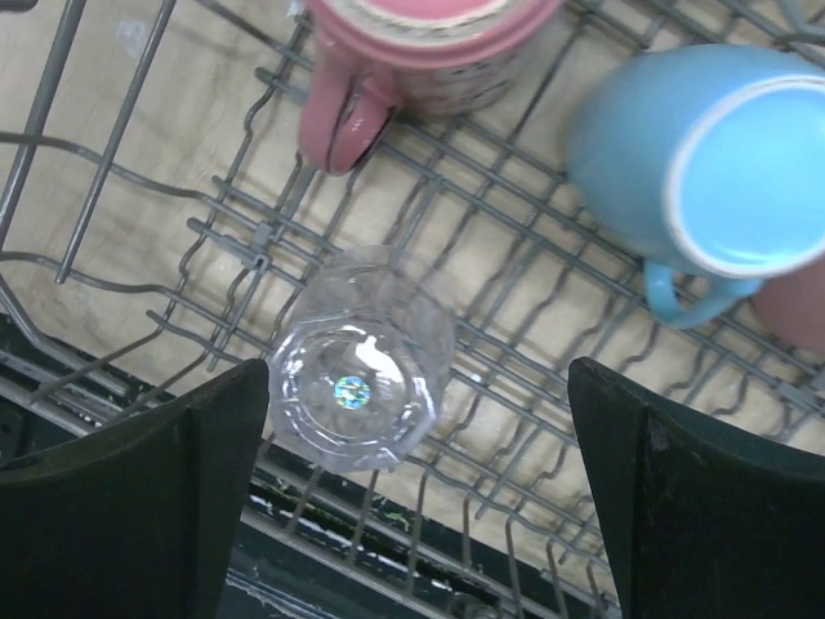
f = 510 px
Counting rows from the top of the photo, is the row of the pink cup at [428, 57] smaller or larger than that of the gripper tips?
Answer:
smaller
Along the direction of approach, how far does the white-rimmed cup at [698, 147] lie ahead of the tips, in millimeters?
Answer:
44 mm
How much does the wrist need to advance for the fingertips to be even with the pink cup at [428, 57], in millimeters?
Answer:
57 mm
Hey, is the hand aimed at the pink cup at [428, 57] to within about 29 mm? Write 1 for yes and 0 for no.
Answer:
0
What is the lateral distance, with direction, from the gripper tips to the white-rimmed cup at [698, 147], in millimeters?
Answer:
right: 79 mm
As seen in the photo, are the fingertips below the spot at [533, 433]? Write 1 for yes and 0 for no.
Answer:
0
